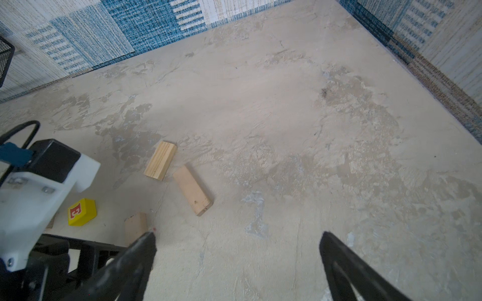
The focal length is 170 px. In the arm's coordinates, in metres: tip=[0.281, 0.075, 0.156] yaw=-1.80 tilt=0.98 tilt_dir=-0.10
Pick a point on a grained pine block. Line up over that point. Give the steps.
Grained pine block: at (163, 156)
Where the gripper would land: (258, 246)
Gap right in the image ≈ -0.148 m
Gap up in the image ≈ 0.126 m
Image right, in the arm's axes = (cos(yaw), sin(yaw)) = (cos(-1.80), sin(-1.80)) = (-0.227, -0.974)
Image up, in the arm's axes = (-sin(yaw), cos(yaw)) = (0.974, -0.227)
Move = gap right × image right + gap up × image up = -0.148 × (-0.227, -0.974) + 0.126 × (0.974, -0.227) = (0.156, 0.116) m
Goal = tip + move = (0.281, 0.075) + (0.156, 0.116) = (0.437, 0.191) m
Distance to move = √(0.156² + 0.116²) = 0.194 m
Lined up before moving (within 0.02 m)? 0.194 ≥ 0.02, so no
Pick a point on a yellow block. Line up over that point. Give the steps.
Yellow block: at (82, 211)
Where the gripper would land: (258, 246)
Gap right in the image ≈ -0.262 m
Gap up in the image ≈ 0.047 m
Image right, in the arm's axes = (cos(yaw), sin(yaw)) = (cos(-1.80), sin(-1.80)) = (-0.227, -0.974)
Image up, in the arm's axes = (-sin(yaw), cos(yaw)) = (0.974, -0.227)
Move = gap right × image right + gap up × image up = -0.262 × (-0.227, -0.974) + 0.047 × (0.974, -0.227) = (0.105, 0.245) m
Goal = tip + move = (0.281, 0.075) + (0.105, 0.245) = (0.386, 0.320) m
Distance to move = √(0.105² + 0.245²) = 0.267 m
Lined up before moving (within 0.02 m)? 0.267 ≥ 0.02, so no
